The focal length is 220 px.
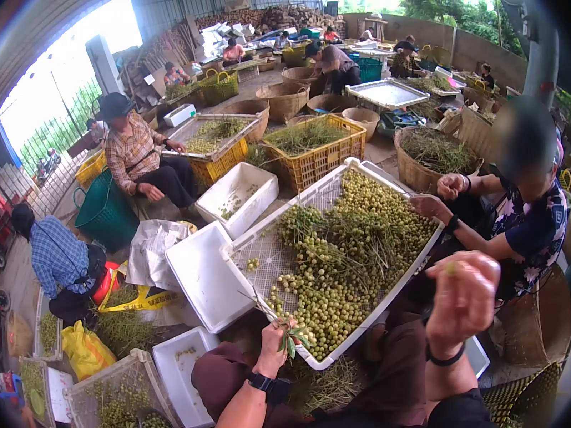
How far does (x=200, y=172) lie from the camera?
1.571 meters

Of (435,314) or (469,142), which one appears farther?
(469,142)

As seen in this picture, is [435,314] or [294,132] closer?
[435,314]

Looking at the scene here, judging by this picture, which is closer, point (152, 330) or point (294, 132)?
point (152, 330)

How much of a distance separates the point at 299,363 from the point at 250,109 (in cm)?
217.1

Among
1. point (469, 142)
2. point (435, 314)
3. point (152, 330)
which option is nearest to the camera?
point (435, 314)

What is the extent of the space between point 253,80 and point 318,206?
4006 mm

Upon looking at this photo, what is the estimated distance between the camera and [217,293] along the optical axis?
3.404ft

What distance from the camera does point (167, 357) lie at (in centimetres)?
79.5

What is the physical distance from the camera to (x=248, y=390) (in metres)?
0.353

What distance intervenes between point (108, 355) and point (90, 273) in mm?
489

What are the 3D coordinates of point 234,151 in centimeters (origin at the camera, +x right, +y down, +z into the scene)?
(-38.5, -47.3, 158.3)

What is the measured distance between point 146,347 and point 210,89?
11.097 feet

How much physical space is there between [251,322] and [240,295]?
0.154 m

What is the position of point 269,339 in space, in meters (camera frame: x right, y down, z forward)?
(-0.036, 0.290, 0.447)

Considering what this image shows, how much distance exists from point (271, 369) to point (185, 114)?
3.442 meters

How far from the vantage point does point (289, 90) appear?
235.1 centimetres

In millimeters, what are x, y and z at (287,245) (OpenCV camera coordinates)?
(6, 124, 852)

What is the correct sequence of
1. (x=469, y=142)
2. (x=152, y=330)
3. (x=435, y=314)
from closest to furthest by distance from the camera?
(x=435, y=314), (x=152, y=330), (x=469, y=142)

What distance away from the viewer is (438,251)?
2.218 ft

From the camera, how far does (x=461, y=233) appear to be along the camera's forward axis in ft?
1.834

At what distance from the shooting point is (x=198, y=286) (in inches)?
39.36

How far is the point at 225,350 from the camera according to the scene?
1.959 feet
